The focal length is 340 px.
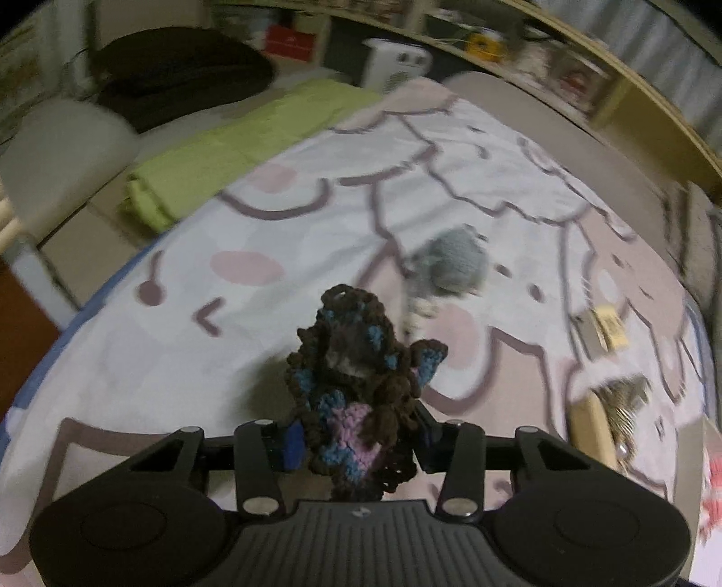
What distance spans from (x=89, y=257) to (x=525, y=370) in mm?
670

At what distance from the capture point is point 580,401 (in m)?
0.25

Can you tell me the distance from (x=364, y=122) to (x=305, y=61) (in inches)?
42.23

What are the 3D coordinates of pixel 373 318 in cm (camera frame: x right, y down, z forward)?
(0.4, -0.4, 12.1)

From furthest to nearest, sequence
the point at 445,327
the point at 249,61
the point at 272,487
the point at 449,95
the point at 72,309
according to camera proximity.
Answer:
the point at 249,61
the point at 449,95
the point at 72,309
the point at 445,327
the point at 272,487

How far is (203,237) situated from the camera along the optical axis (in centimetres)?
21.2

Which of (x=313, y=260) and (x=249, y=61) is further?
(x=249, y=61)

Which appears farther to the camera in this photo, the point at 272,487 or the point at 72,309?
the point at 72,309

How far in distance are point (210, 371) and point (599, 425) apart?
31.1 cm

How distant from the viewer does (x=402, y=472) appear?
4.74 inches

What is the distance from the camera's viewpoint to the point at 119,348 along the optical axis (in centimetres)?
15.3

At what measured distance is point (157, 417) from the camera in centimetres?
15.1

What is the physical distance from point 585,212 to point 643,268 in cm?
16.2

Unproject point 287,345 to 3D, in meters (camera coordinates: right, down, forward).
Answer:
(-0.046, 0.009, 0.206)

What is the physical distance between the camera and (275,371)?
196 mm

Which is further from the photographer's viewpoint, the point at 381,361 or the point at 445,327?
the point at 445,327

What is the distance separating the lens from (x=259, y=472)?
0.243ft

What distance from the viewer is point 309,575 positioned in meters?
0.04

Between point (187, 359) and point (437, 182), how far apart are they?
1.044ft

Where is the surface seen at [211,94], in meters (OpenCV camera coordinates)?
(-0.411, -0.647, 0.686)

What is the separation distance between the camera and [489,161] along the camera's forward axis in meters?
0.43

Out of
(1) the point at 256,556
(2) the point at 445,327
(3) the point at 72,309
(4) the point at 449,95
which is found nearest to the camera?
(1) the point at 256,556

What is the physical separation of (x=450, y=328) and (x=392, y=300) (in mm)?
52
